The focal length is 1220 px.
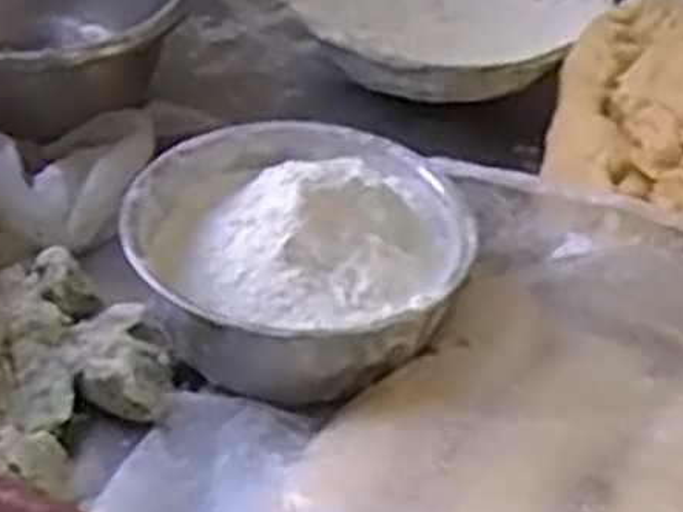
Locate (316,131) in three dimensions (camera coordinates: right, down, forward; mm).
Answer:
(-16, -76, 750)

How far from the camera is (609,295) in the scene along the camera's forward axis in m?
0.68

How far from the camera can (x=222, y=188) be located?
73.8 centimetres

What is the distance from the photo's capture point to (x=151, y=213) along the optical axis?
0.71m

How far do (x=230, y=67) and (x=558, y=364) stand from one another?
15.57 inches

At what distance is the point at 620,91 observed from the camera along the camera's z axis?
78.4 centimetres

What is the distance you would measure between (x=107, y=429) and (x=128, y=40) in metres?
0.28

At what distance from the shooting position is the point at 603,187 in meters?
0.74

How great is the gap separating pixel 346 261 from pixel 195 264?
0.09 meters

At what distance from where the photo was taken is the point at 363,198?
0.69 metres

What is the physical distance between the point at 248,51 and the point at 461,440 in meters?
0.48

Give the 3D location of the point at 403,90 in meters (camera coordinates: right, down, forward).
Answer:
(0.043, -0.117, 0.863)

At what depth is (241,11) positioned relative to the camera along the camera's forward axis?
101.6 cm

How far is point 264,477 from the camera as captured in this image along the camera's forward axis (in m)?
0.60

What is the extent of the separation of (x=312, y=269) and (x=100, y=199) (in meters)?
0.18

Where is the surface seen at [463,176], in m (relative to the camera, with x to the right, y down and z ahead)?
(0.073, -0.048, 0.742)

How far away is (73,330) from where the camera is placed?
26.28 inches
